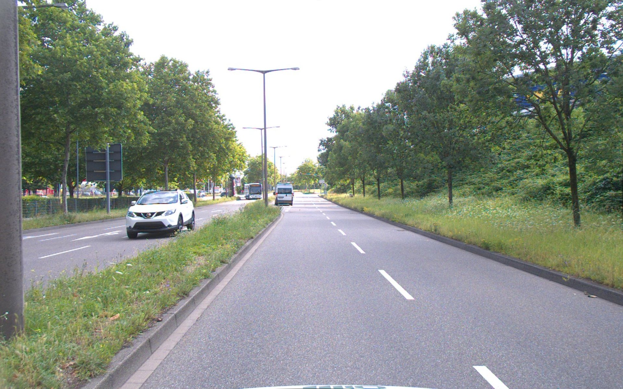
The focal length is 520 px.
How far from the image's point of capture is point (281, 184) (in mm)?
62900

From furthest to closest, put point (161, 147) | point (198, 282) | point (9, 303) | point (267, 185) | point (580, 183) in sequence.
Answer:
point (161, 147)
point (267, 185)
point (580, 183)
point (198, 282)
point (9, 303)

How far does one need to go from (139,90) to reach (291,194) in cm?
3320

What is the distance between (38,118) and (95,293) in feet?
101

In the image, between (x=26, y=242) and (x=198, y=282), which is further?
(x=26, y=242)

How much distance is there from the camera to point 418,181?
53.7m

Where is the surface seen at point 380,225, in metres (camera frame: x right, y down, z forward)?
(3.10, 1.57, 25.36)

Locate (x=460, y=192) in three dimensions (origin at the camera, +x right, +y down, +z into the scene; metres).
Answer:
(10.63, 0.10, 38.73)

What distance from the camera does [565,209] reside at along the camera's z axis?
2082 cm

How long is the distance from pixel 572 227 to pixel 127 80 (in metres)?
28.0

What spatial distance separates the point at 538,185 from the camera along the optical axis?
24967 mm

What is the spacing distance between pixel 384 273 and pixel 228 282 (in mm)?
3091

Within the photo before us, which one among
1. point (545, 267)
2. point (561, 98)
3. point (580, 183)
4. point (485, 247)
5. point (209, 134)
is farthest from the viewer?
point (209, 134)

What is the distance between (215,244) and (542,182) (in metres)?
17.9

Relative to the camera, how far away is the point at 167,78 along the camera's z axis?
54.8m

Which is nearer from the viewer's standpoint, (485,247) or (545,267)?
(545,267)

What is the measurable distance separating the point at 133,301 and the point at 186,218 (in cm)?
1382

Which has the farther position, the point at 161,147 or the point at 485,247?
the point at 161,147

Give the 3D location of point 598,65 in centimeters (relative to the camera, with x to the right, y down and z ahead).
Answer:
(796, -339, 1478)

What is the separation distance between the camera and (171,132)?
51.4 meters

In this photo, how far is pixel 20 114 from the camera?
30023mm

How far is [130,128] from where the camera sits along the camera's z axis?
102 ft

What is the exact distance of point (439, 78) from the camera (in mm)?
30096
